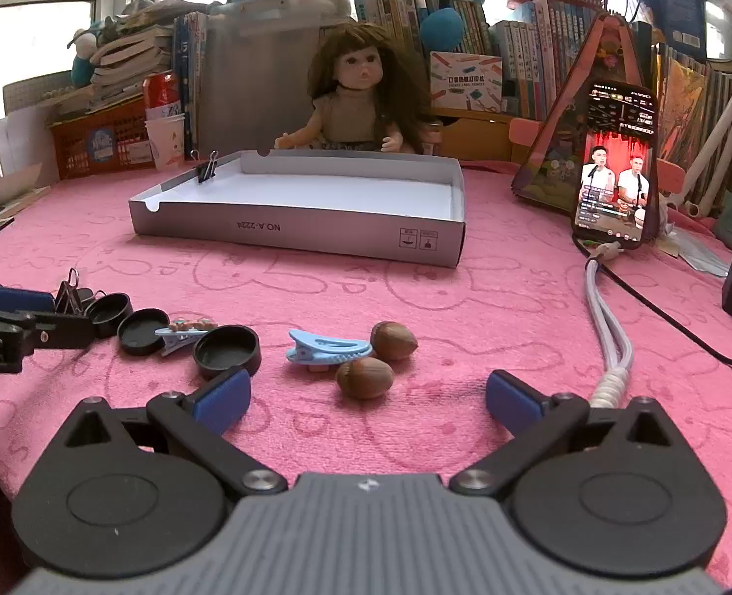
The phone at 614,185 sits 28 centimeters from the camera.
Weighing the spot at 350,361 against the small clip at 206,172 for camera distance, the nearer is the spot at 350,361.
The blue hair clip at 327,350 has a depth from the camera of 16 centimeters.
